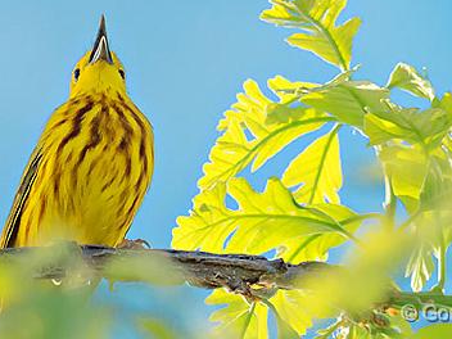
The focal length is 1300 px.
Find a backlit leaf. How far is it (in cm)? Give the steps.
Location: (251, 220)
Opposite edges: (173, 229), (347, 217)
Size in pixels = sqrt((347 - 173)^2 + (229 - 217)^2) = 174 px
Real size ≈ 6.4 cm
Depth = focal length * real size / size in pixels = 1300 * 6.4 / 174 = 47.8 cm
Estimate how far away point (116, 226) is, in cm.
66.0
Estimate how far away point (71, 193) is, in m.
0.651
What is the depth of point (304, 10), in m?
0.517
